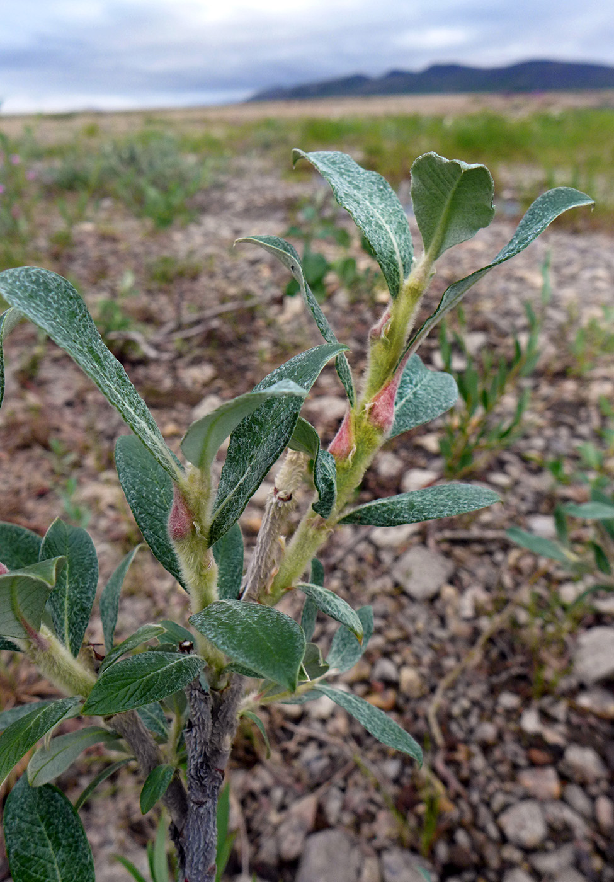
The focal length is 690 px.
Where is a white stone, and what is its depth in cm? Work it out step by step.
Pixel: (422, 572)
Edge pixels: (393, 576), (453, 568)
Apparent size = sqrt((453 - 393)^2 + (576 - 568)^2) = 61 px
Actual size ≈ 3.8 cm
Distance = focal length * actual size / apparent size = 690 * 3.8 / 61 = 43.0 cm
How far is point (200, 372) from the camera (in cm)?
60.8
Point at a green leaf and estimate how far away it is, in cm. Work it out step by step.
Pixel: (264, 438)
Edge pixels: (209, 540), (325, 343)
Apparent size = sqrt((325 - 209)^2 + (540 - 343)^2) = 229 px
Actual size ≈ 5.2 cm
Distance = focal length * actual size / apparent size = 690 * 5.2 / 229 = 15.7 cm
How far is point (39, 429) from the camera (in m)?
0.52
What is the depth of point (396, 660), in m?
0.39
